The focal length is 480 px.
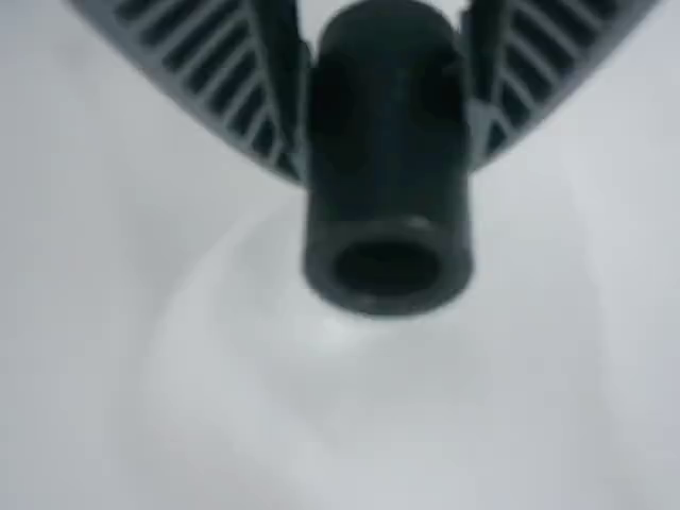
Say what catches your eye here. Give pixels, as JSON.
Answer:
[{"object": "dark sleeve", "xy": [388, 213]}]

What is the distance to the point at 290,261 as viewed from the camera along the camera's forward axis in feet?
0.53
